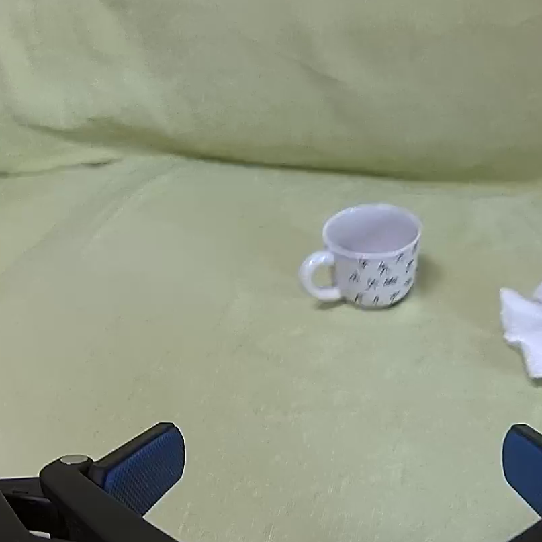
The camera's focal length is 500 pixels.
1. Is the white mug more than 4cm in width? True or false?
true
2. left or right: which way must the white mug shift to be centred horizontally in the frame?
left
